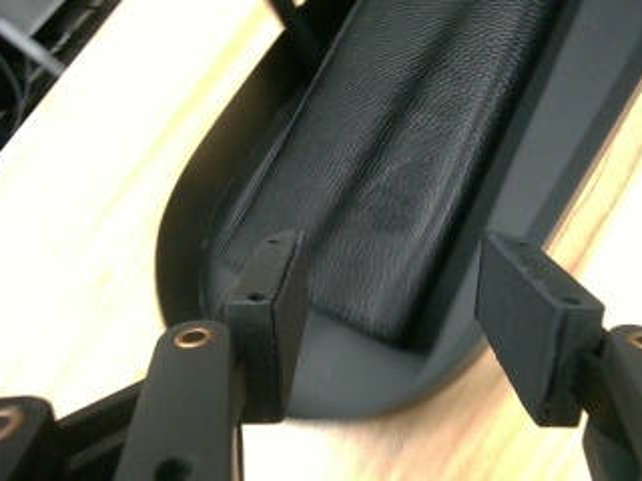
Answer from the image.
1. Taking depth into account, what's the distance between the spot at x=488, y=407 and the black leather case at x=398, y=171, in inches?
3.8
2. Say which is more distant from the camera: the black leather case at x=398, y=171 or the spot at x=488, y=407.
black leather case at x=398, y=171
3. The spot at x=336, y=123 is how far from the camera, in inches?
7.9
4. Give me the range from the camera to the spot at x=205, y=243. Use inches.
8.6
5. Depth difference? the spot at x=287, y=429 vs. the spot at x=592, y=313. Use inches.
4.2
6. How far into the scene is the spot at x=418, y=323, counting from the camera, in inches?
6.4
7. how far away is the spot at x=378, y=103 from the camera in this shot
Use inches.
7.6
